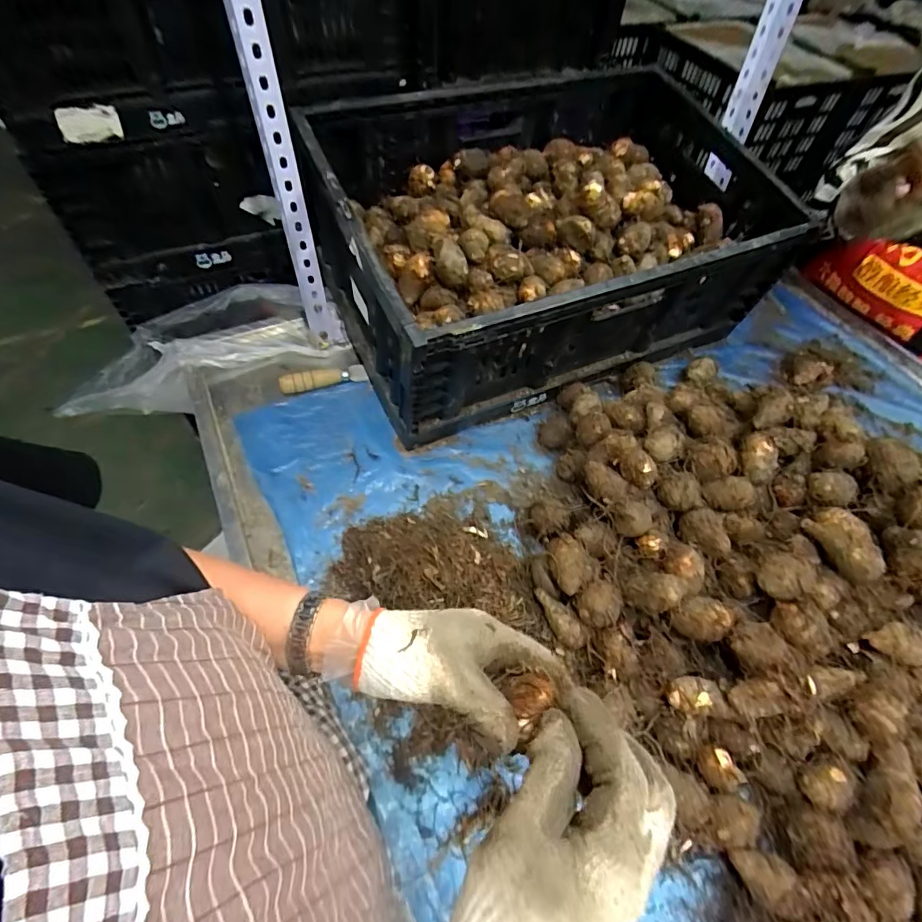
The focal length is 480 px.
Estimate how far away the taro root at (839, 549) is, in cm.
48.7
